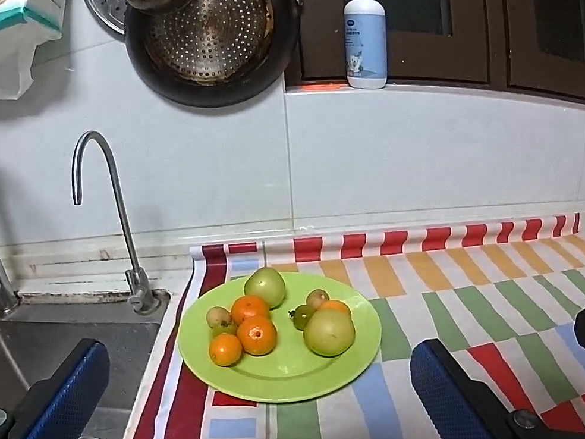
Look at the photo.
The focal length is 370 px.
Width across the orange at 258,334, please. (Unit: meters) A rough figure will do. Best guess: 0.04 meters.
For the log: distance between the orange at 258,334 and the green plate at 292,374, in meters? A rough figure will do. roughly 0.05 meters
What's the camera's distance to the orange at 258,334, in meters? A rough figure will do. Roughly 0.36 meters.
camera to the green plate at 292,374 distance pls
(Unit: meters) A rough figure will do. 0.34 meters.
